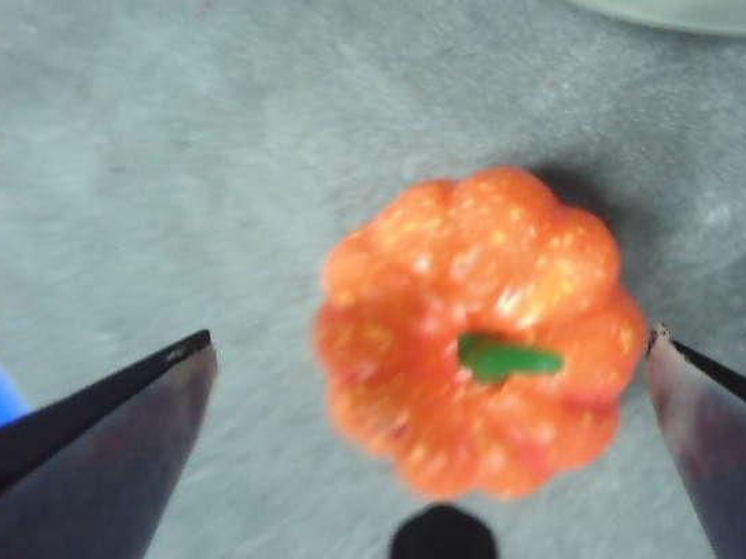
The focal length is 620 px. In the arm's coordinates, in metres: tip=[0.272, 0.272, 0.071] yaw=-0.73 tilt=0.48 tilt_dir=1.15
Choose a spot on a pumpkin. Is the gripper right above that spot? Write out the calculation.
Pumpkin: at (480, 330)
Where the gripper would land: (439, 342)
Offset right in the picture ≈ 0.010 m
Offset up in the picture ≈ 0.004 m
Picture right, in the arm's axes = (cos(yaw), sin(yaw)) = (cos(-0.73), sin(-0.73)) = (0.745, -0.667)
Picture up, in the arm's axes = (-sin(yaw), cos(yaw)) = (0.667, 0.745)
Move = offset right × picture right + offset up × picture up = 0.010 × (0.745, -0.667) + 0.004 × (0.667, 0.745) = (0.010, -0.004) m
Target = tip + move = (0.272, 0.272) + (0.010, -0.004) = (0.282, 0.268) m
Length of the move = √(0.010² + (-0.004)²) = 0.011 m
Lined up (within 0.02 m)? 0.011 < 0.02, so yes
